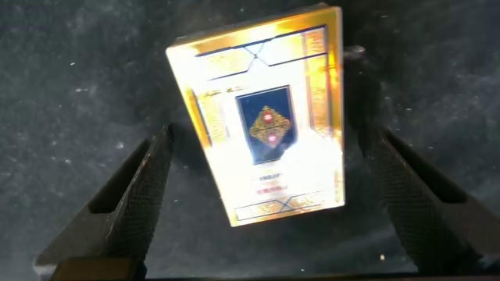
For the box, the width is 59 mm.
